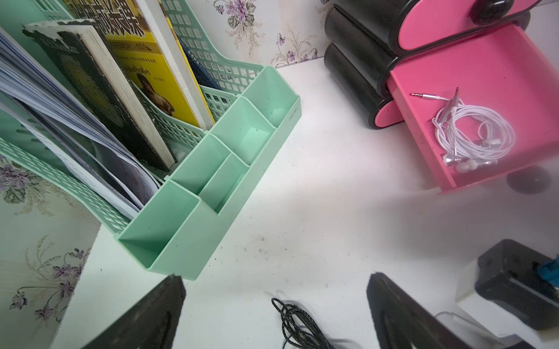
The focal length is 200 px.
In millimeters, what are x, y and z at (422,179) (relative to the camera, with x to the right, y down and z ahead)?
(207, 10, 278)

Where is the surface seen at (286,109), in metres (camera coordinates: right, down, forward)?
(0.022, -0.119, 0.399)

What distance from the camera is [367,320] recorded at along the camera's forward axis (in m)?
0.211

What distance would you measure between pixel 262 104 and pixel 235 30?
0.703 feet

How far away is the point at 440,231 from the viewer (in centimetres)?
24.0

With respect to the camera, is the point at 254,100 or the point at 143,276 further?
the point at 254,100

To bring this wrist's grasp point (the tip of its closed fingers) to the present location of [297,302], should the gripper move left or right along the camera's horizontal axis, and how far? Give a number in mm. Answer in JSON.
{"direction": "right", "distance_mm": 25}

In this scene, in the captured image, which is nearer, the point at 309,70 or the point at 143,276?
the point at 143,276

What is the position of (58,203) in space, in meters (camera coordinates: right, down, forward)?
(-0.328, 0.044, 0.295)

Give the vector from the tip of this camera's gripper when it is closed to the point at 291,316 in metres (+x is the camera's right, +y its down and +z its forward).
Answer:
(0.017, 0.103, 0.128)

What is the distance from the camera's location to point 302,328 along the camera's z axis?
0.218 meters

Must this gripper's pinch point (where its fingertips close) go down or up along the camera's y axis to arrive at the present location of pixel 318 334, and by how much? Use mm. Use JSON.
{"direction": "down", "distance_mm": 110}

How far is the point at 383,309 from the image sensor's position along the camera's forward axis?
83 millimetres

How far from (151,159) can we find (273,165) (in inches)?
8.92

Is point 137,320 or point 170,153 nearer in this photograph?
point 137,320

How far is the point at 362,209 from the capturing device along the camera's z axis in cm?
27.3

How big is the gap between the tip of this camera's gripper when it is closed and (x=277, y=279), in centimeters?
17.1

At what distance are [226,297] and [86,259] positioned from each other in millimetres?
260

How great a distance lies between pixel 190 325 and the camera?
240 mm

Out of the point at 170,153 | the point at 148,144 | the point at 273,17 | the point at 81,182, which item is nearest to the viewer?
the point at 81,182

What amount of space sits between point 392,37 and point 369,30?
0.157 ft

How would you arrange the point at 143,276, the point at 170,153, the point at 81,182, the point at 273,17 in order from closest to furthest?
the point at 81,182, the point at 143,276, the point at 170,153, the point at 273,17

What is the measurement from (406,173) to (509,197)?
0.113 meters

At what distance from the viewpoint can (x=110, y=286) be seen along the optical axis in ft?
0.932

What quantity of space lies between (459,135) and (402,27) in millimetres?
136

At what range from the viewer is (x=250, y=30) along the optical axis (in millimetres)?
456

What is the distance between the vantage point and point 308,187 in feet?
1.006
